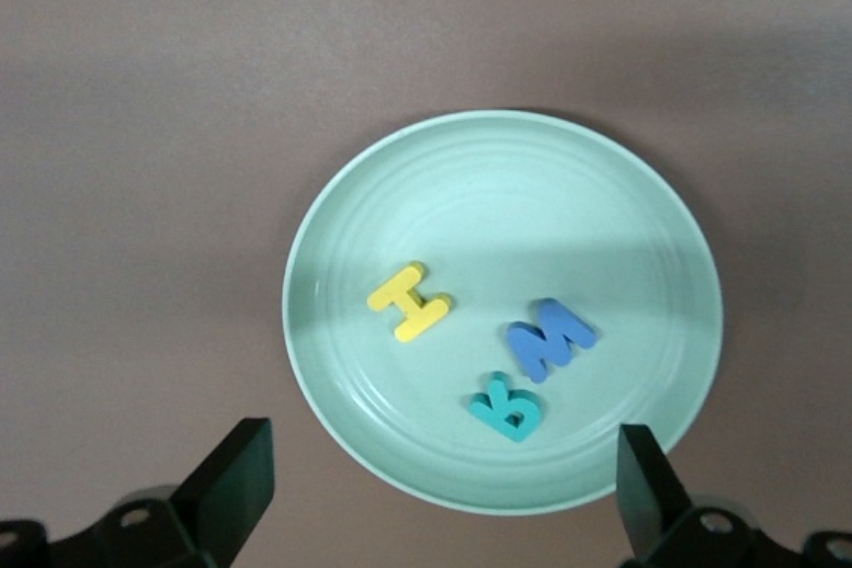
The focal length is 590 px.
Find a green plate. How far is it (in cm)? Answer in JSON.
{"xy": [520, 209], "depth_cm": 27.1}
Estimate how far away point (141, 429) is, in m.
0.328
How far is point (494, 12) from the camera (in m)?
0.253
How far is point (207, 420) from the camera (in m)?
0.323
